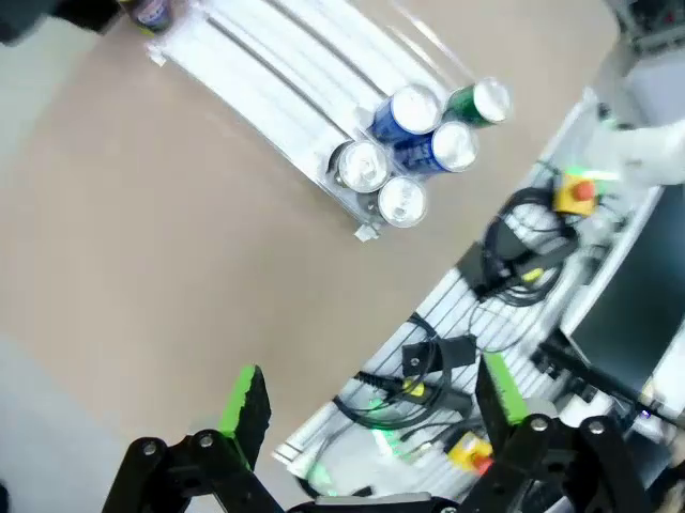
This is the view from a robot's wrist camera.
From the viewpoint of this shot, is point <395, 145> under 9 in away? nope
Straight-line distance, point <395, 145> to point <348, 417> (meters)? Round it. Best guess: 0.50 m.
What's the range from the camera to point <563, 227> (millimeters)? Point <563, 227> sits about 705 mm away.
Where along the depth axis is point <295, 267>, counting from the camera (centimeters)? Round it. The depth is 50 cm.
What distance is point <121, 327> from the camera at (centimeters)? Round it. Depth: 48 cm.
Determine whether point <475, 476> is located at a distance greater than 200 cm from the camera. nope
